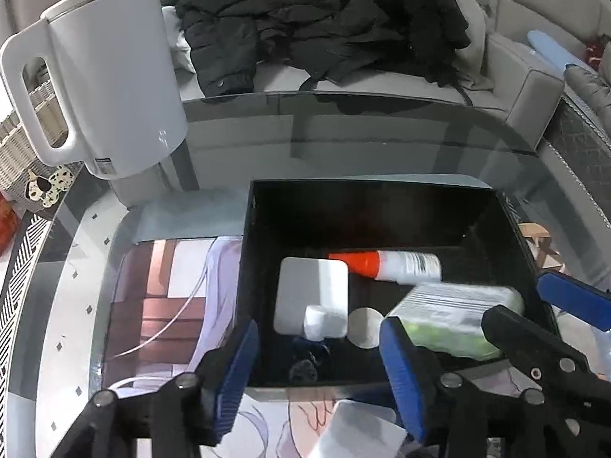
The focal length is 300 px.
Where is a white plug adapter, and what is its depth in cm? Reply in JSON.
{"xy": [354, 451], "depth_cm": 12.0}
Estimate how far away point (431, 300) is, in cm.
17.0
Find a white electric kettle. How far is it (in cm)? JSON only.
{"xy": [114, 76], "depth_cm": 19.4}
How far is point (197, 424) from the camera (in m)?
0.060
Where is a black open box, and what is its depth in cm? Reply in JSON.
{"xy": [368, 210], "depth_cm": 19.1}
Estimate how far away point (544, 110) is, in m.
0.619
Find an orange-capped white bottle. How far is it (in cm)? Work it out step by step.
Position in the image: (388, 265)
Endpoints: (384, 281), (386, 250)
Size in the image = √((386 - 384)² + (281 - 250)²) = 31 px
Real size ≈ 2.1 cm
Distance = focal length · real size / size in the image = 300 · 2.1 / 31 = 20.3 cm
